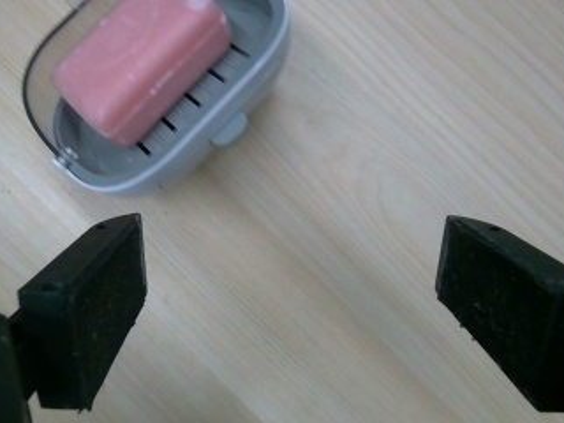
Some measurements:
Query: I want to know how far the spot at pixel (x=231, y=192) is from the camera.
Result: 222 mm from the camera.
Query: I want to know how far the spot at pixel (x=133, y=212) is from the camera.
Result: 216 mm from the camera.
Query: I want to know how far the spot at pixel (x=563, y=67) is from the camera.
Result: 242 mm from the camera.
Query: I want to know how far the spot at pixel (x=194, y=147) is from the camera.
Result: 175 mm from the camera.
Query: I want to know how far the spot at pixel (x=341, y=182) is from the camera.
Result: 228 mm from the camera.
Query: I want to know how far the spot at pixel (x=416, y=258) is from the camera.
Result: 230 mm from the camera.
